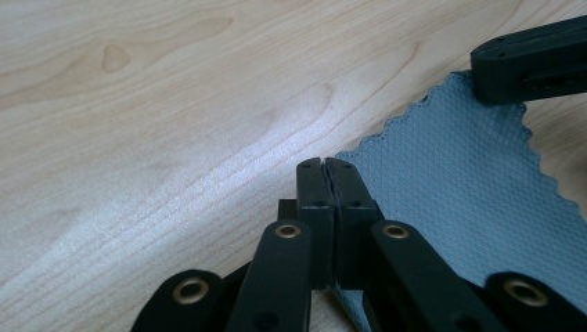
depth order the spot at (46, 241) vs the spot at (86, 40) - farther:
the spot at (86, 40)
lens-to-spot at (561, 87) distance:
4.4 inches
the spot at (146, 280) distance to camera:
4.0 inches
closer: the spot at (338, 260) or the spot at (252, 104):
the spot at (338, 260)
camera depth of the spot at (104, 31):
5.4 inches
